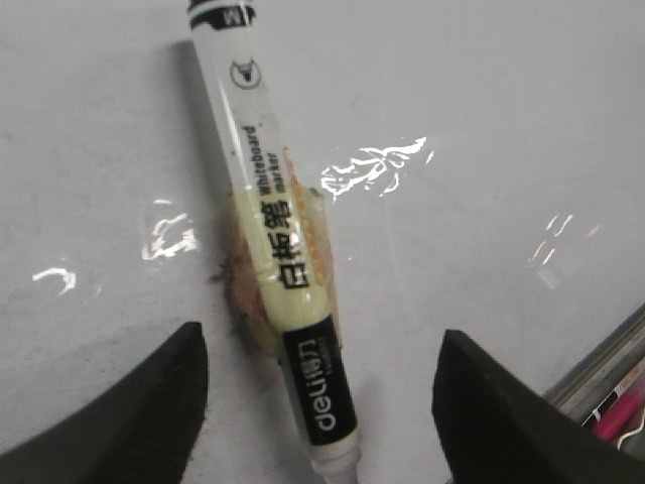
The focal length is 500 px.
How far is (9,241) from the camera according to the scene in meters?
0.104

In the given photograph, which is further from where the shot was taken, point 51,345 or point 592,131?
point 592,131

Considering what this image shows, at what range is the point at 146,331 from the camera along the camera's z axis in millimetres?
118

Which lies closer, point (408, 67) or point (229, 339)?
point (229, 339)

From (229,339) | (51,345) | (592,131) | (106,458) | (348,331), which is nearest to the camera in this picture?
(106,458)

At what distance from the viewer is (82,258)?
11.1cm

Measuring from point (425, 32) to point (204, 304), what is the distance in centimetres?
11.3

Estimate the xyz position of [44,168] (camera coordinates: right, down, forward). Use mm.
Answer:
(-60, -11, 107)

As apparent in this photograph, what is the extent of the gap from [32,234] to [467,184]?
0.135 meters

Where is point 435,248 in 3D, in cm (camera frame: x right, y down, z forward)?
(3.8, 0.9, 16.9)

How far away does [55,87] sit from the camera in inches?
4.26

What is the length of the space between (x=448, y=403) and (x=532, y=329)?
0.361 ft

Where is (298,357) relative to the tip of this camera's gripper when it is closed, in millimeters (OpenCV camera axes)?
(-5, -2, -2)

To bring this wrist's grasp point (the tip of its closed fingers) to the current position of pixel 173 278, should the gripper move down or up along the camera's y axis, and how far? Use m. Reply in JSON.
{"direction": "up", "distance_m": 0.019}

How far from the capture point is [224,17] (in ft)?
0.356

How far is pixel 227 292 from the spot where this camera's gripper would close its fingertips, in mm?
31

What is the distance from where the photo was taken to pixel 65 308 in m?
0.110

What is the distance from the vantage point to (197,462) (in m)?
0.125

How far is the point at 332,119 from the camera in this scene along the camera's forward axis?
0.478ft

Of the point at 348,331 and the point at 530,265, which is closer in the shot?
the point at 348,331

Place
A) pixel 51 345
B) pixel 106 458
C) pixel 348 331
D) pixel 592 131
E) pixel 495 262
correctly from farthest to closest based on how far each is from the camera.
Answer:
pixel 592 131 → pixel 495 262 → pixel 348 331 → pixel 51 345 → pixel 106 458

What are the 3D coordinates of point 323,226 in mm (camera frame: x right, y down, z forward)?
(0, 1, 135)

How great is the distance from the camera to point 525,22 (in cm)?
19.6

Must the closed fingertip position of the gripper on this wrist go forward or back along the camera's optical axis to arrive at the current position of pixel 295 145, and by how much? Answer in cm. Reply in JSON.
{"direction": "forward", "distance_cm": 2.2}

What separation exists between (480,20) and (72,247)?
0.154 meters

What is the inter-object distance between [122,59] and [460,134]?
0.113 metres

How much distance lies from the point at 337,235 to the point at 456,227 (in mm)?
51
